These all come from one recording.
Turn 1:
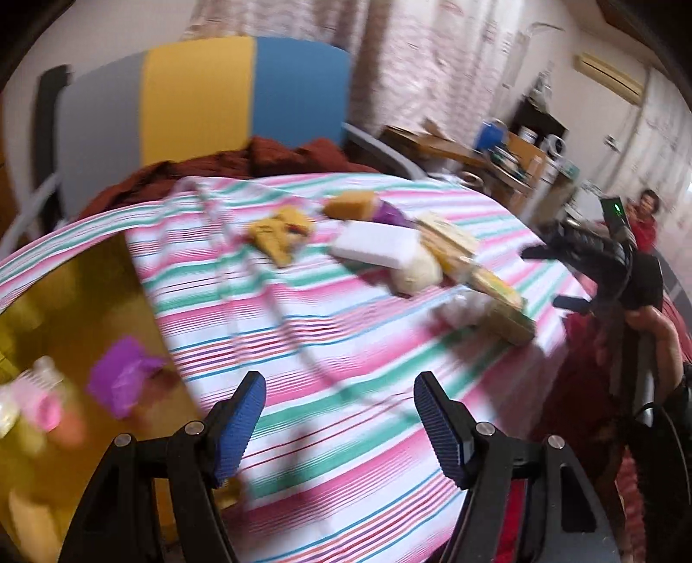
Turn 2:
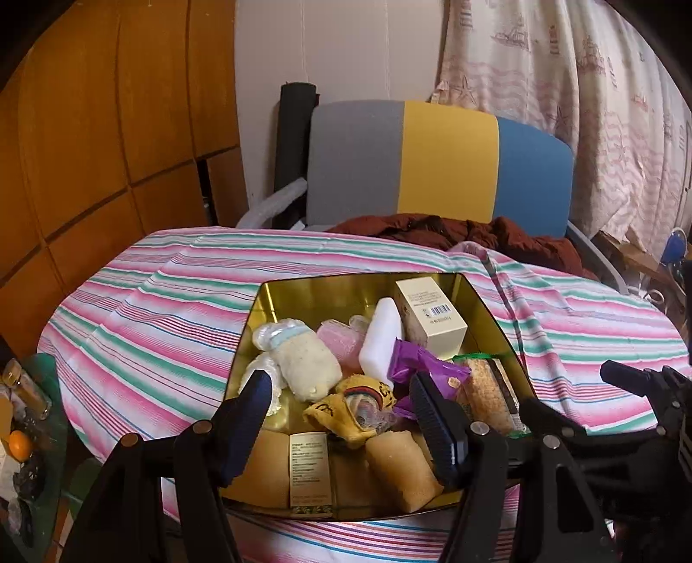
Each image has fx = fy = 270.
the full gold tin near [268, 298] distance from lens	0.35 m
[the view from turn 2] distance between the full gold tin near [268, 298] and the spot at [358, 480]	0.25 m
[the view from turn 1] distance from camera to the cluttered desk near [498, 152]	1.33 m
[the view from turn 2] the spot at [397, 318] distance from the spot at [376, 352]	0.07 m
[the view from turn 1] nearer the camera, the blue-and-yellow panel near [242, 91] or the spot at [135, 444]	The spot at [135, 444]
